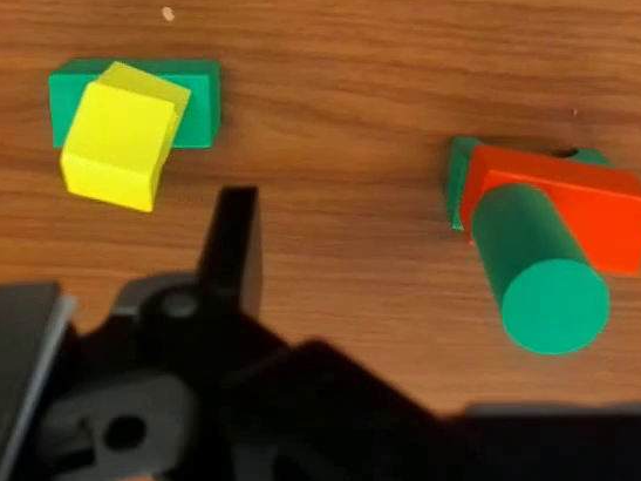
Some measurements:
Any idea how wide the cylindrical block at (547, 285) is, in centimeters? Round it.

3

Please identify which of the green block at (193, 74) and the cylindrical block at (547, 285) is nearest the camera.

cylindrical block

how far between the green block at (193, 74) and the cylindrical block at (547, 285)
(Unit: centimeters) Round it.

16

